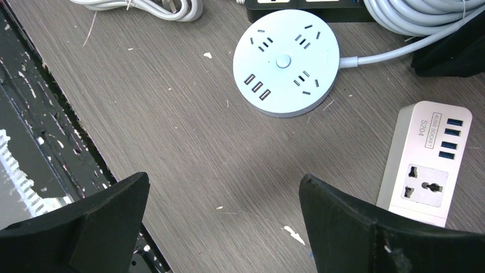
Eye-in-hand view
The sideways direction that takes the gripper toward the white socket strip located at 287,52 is right.
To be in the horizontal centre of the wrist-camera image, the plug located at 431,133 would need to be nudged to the left.
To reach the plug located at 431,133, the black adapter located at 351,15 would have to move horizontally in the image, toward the right.
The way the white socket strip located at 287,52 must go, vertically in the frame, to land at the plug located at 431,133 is down.
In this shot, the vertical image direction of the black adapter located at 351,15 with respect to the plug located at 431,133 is up.
